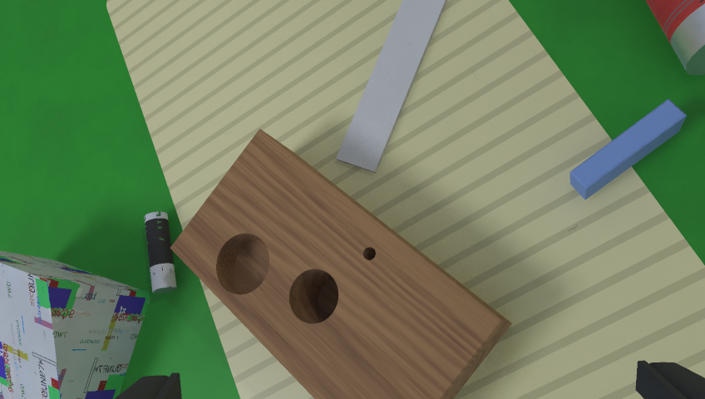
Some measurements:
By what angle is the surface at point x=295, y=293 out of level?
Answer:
90 deg
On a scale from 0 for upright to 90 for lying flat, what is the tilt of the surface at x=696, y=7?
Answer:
48 deg
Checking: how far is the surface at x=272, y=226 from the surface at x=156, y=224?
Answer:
4.0 inches
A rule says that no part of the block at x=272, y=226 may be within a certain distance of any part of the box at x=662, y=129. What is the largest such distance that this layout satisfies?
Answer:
2.7 inches
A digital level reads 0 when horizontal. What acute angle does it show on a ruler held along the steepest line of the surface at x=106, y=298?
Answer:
90 deg
